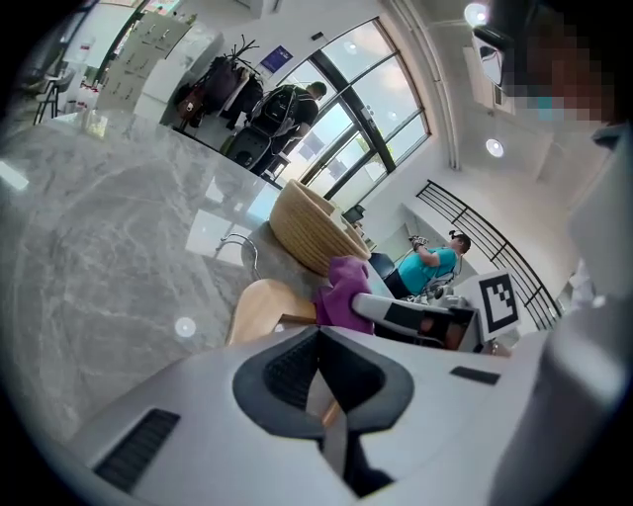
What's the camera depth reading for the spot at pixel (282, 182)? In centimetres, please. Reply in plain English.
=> About 330.4 cm from the camera.
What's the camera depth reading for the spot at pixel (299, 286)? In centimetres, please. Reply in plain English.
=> About 21.5 cm from the camera.
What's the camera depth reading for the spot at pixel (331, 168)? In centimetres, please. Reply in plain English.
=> About 342.5 cm from the camera.
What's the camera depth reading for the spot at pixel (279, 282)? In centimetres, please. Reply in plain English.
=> About 18.2 cm from the camera.
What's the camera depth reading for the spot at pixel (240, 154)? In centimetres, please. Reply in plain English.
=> About 116.4 cm from the camera.
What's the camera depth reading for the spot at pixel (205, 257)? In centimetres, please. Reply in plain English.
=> About 13.2 cm from the camera.
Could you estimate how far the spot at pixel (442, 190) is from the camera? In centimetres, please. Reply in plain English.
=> Its depth is about 387.4 cm.
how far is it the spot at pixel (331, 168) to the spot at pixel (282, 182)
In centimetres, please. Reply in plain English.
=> About 126.9 cm, straight-line.
